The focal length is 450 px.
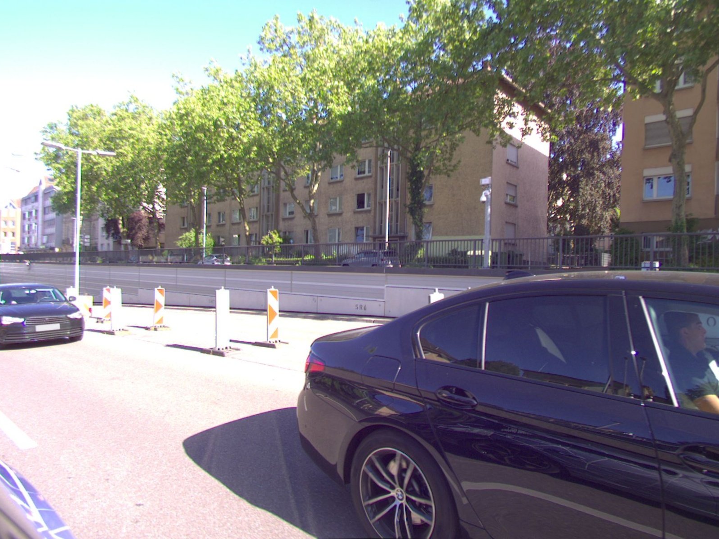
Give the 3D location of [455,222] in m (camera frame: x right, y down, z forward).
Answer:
(6.74, -3.23, 31.16)

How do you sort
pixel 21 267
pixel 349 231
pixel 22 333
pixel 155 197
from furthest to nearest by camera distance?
pixel 21 267, pixel 155 197, pixel 349 231, pixel 22 333

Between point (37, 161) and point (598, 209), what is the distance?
200ft

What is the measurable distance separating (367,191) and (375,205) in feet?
6.11

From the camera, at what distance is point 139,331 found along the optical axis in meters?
13.3

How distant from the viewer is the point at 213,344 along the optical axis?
10252mm

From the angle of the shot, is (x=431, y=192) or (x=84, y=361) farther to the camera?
(x=431, y=192)

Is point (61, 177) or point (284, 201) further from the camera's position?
point (61, 177)

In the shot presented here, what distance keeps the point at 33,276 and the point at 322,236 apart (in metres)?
38.4

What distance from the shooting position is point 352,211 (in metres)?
38.3

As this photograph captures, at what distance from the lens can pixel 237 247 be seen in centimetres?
5088

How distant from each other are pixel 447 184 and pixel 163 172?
24.1m

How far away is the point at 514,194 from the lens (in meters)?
32.1

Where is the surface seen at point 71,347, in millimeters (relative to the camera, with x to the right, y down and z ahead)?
(-6509, 1723, 10464)

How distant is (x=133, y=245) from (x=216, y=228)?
17.0 metres

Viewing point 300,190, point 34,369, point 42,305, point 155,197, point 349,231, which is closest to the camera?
point 34,369

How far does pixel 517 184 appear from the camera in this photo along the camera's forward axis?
32.3m

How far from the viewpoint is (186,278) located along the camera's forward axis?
28.9 meters

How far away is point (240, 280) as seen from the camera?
973 inches

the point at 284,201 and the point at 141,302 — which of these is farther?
the point at 284,201

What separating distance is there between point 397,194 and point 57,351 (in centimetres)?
3051

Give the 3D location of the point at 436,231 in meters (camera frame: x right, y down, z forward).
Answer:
(5.63, -2.72, 32.29)

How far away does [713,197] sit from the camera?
832 inches
